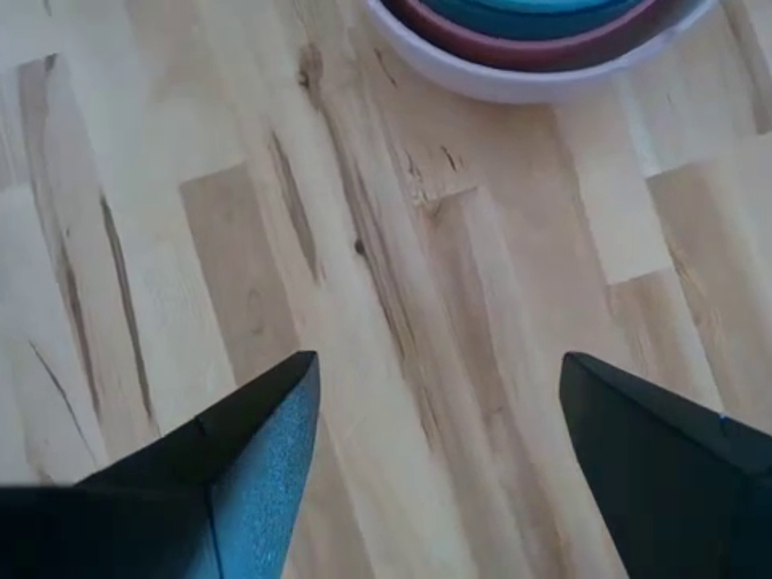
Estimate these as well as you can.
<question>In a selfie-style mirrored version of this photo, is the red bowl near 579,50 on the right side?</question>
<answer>no</answer>
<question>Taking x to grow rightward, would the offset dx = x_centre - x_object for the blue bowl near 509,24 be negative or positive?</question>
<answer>negative</answer>
